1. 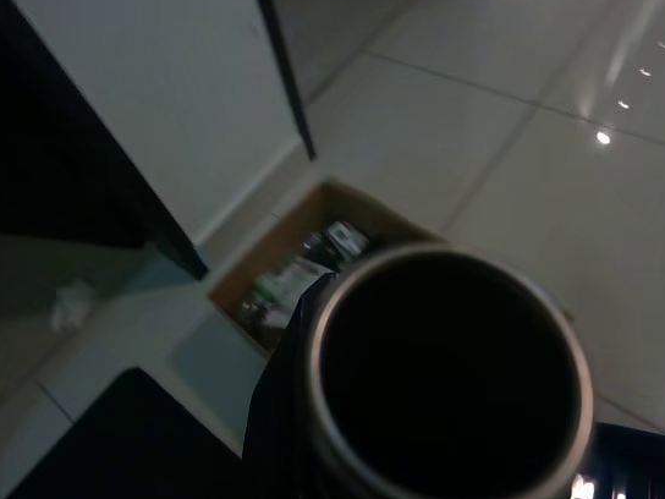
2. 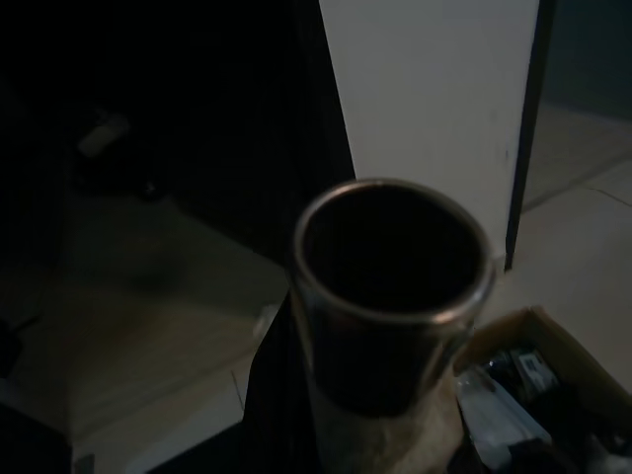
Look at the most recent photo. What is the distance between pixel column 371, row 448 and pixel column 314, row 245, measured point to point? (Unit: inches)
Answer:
Roughly 1.5 inches.
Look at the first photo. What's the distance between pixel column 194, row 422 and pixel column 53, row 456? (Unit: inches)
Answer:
Estimated: 8.3 inches.
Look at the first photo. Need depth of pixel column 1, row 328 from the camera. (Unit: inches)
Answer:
I'd estimate 32.6 inches.
